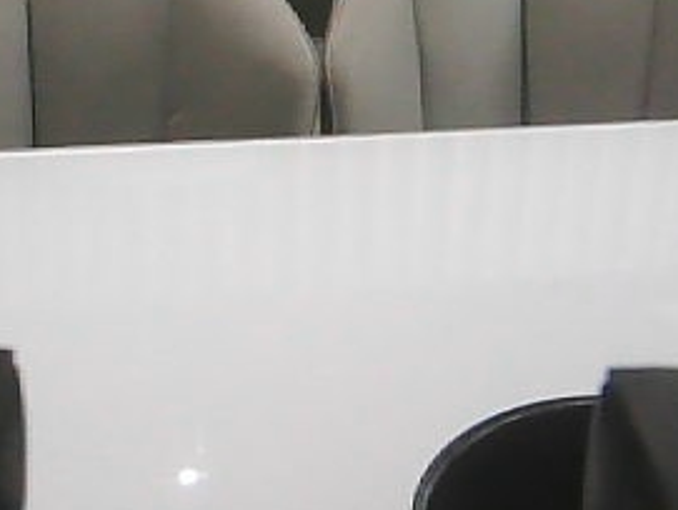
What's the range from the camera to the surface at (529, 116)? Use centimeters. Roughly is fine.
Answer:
Approx. 129 cm
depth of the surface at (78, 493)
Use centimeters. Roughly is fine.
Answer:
Approx. 53 cm
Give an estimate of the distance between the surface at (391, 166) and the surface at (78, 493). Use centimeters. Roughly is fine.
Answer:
Approx. 42 cm
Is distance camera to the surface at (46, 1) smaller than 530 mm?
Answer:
Nope
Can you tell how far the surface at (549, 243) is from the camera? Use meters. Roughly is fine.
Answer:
Approx. 0.78 m
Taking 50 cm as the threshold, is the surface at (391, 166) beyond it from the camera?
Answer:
Yep
